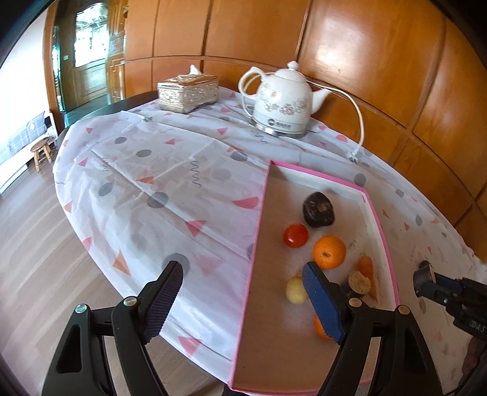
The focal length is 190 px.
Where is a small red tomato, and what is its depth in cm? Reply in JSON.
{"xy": [296, 234], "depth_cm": 20.3}
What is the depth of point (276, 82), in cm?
35.8
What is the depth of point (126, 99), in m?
0.555
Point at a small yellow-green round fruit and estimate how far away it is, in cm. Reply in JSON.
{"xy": [296, 295], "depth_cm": 15.8}
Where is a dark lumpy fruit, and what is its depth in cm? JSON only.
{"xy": [318, 213], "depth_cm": 23.1}
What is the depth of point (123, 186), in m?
0.243
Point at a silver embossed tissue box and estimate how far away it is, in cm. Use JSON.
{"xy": [183, 92], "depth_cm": 41.5}
